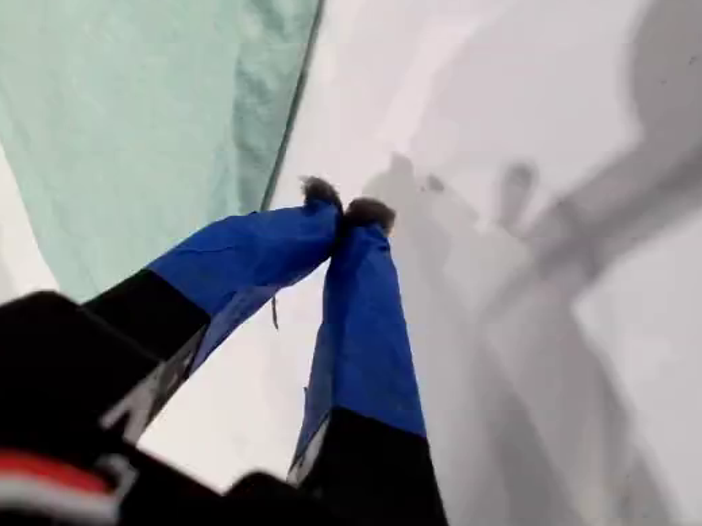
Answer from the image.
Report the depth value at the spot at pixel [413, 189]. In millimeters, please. approx. 220 mm
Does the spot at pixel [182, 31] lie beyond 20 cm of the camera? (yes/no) yes
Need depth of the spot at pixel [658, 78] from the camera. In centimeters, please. approx. 17.4 cm
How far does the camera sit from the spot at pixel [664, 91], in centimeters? approx. 17.3 cm
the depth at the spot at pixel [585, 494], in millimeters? approx. 187 mm
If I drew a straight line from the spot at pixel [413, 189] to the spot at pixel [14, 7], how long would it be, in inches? approx. 12.3 in
